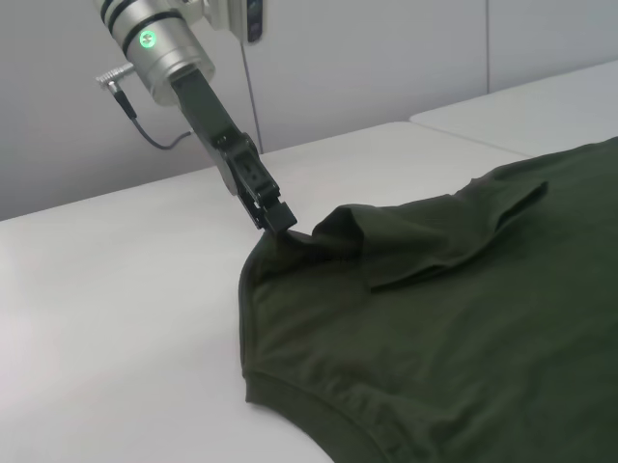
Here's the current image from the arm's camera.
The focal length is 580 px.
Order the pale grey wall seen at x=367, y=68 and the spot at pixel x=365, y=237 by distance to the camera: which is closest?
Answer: the spot at pixel x=365, y=237
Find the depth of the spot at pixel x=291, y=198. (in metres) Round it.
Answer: around 0.65 metres
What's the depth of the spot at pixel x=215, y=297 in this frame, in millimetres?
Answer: around 467 millimetres
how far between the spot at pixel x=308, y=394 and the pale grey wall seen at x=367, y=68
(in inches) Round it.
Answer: around 27 inches
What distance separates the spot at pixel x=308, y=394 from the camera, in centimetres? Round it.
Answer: around 33 centimetres
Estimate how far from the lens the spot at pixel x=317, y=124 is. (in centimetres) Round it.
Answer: around 92 centimetres
